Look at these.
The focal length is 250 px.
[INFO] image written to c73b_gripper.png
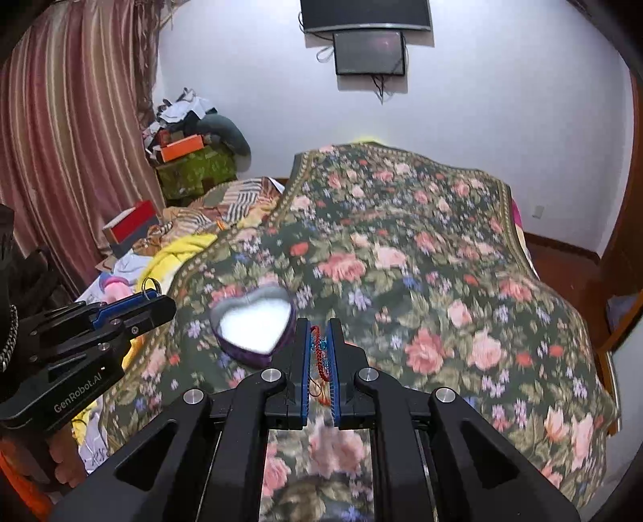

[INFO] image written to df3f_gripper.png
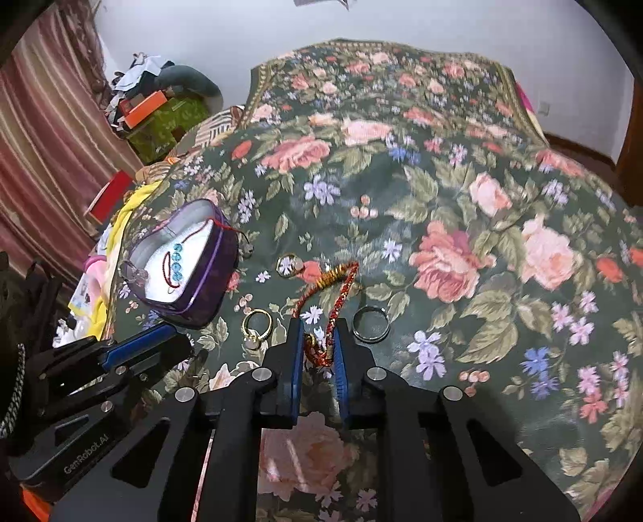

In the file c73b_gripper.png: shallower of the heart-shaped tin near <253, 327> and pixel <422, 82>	The heart-shaped tin near <253, 327>.
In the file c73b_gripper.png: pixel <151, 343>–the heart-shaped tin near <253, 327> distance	0.20 metres.
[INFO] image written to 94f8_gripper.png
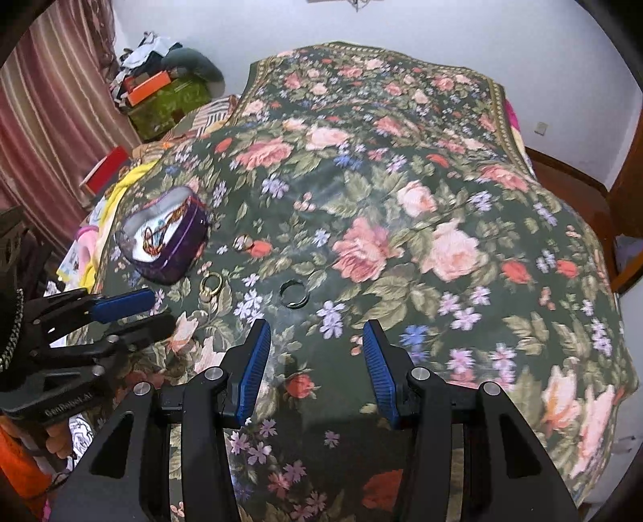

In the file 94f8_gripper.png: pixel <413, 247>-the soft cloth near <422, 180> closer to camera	Pixel <413, 247>.
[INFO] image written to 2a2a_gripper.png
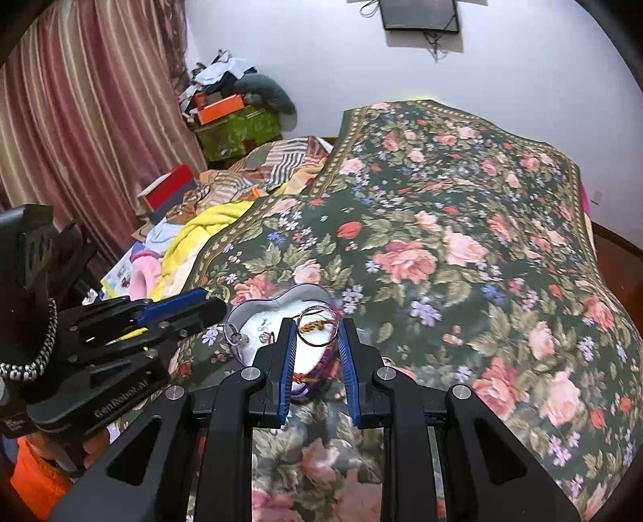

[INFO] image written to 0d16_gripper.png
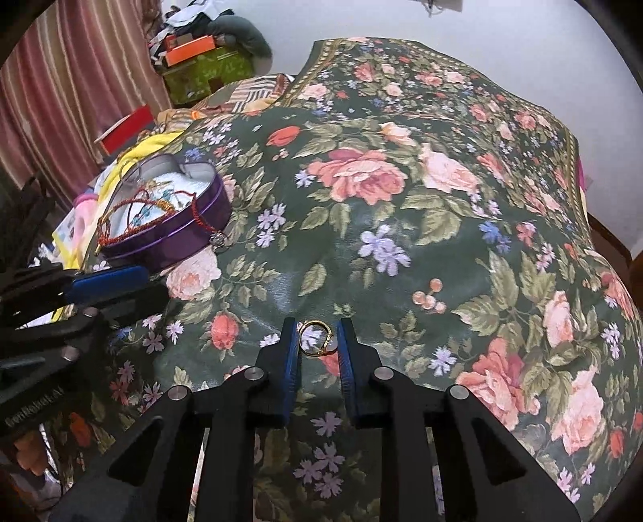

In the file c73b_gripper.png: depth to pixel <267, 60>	1.20 metres.
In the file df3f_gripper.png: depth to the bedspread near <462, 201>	0.15 metres.
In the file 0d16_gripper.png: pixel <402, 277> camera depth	0.12 metres.
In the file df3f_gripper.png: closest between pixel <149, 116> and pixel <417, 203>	Pixel <417, 203>.
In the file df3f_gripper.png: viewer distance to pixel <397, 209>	0.16 metres.
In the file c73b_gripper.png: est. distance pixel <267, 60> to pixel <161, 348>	1.71 metres.
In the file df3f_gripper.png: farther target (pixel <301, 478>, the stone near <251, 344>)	The stone near <251, 344>.
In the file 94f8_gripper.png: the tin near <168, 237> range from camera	0.20 metres.
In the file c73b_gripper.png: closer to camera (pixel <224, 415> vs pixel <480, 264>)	Pixel <224, 415>.
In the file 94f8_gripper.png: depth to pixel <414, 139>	0.33 metres.
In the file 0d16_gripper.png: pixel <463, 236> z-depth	0.12 metres.
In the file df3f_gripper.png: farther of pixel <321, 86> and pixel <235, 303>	Pixel <321, 86>.
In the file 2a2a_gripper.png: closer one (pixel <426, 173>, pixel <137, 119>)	Pixel <426, 173>.
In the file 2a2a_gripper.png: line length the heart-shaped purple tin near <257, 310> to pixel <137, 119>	1.81 metres.
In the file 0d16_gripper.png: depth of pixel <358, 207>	0.14 metres.
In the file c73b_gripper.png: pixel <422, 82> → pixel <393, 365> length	1.49 metres.
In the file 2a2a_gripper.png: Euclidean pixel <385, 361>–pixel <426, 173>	0.45 metres.
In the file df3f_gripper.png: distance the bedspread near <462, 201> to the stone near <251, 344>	0.17 metres.
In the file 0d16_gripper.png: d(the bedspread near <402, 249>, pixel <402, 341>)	0.05 metres.
